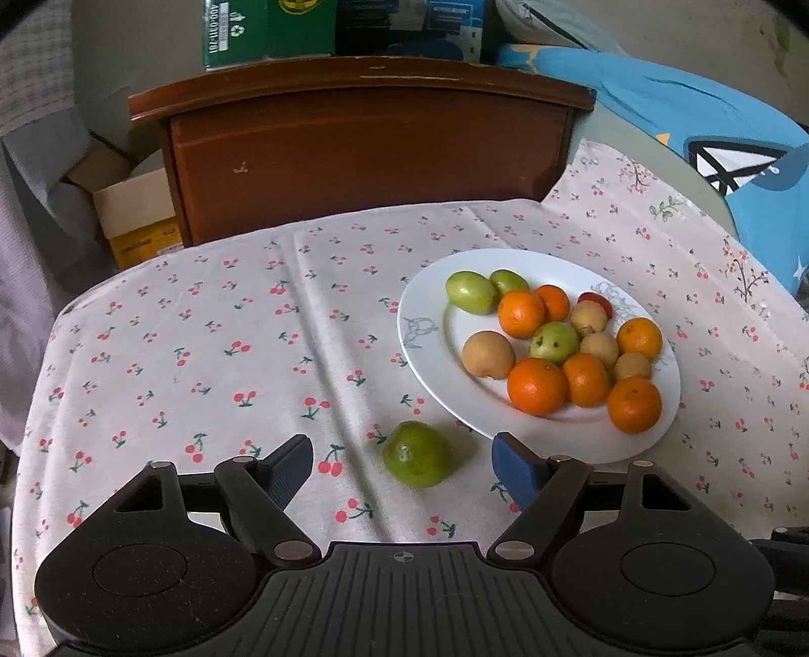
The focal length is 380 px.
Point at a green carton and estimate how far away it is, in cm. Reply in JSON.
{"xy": [234, 46], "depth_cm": 21.0}
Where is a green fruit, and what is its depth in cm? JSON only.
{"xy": [417, 455], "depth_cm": 16.1}
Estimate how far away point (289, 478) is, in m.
0.12
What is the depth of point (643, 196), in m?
0.32
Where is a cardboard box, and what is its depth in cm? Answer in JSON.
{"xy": [133, 203], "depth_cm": 36.1}
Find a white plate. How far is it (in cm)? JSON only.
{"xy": [434, 329], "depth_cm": 23.7}
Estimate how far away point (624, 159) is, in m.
0.33
